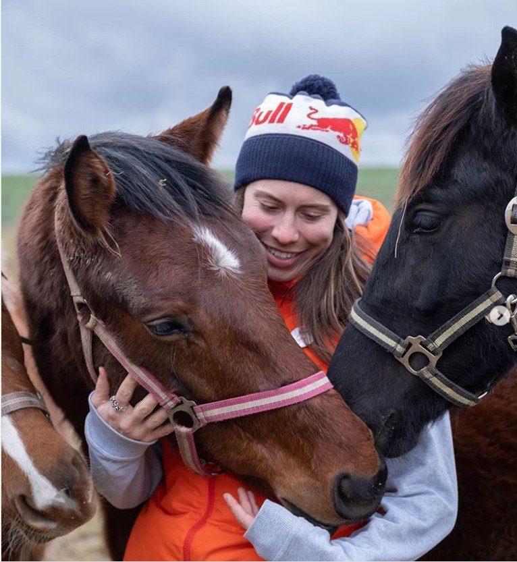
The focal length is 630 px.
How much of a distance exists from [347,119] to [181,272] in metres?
1.27

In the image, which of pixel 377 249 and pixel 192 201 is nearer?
pixel 192 201

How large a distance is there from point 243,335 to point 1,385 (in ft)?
3.13

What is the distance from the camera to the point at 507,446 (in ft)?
9.82

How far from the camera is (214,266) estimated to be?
2.15 metres

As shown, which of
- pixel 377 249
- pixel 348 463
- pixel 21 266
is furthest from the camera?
pixel 377 249

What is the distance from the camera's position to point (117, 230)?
221cm

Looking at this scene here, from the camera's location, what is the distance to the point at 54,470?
2164 mm

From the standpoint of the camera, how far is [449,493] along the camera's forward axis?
7.86ft

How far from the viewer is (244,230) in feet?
7.73

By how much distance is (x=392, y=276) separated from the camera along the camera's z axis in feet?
8.00

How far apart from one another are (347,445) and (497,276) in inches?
32.1

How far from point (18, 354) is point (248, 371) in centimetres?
101

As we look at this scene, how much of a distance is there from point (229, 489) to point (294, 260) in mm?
1015

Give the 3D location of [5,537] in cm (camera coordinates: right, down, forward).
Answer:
(-109, 110, 270)

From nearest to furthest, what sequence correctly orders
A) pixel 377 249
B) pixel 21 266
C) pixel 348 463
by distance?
pixel 348 463, pixel 21 266, pixel 377 249

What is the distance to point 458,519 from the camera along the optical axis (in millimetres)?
2986

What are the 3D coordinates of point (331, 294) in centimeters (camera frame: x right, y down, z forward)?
(31, 6, 268)

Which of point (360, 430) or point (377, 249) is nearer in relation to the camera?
point (360, 430)

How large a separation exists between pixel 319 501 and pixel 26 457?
1.01 meters

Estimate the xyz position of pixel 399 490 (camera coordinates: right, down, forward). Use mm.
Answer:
(543, 807, 2426)

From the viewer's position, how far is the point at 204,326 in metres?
2.08
